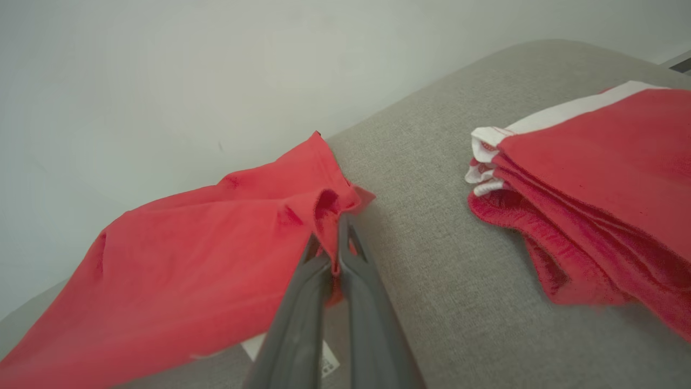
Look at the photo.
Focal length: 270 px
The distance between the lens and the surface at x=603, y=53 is 9.9 inches.
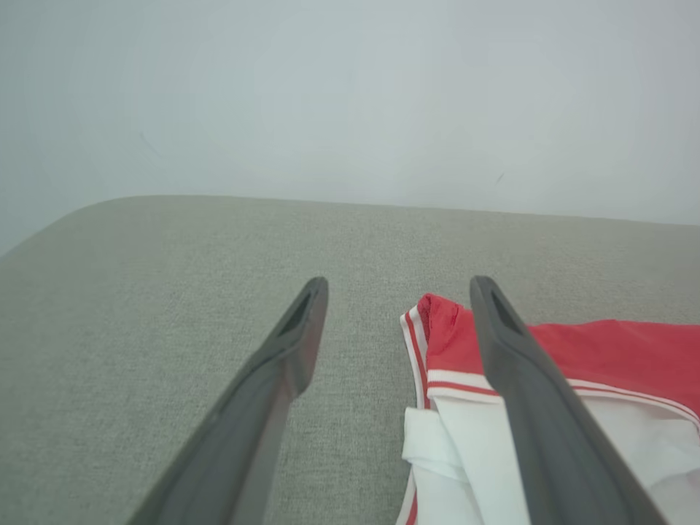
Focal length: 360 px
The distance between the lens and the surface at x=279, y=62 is 20.9 inches.
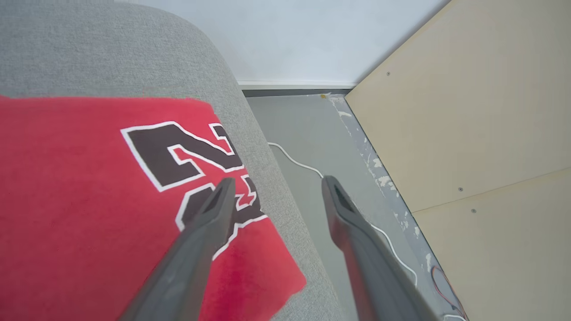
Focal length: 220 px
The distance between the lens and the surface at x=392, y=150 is 37.8 inches.
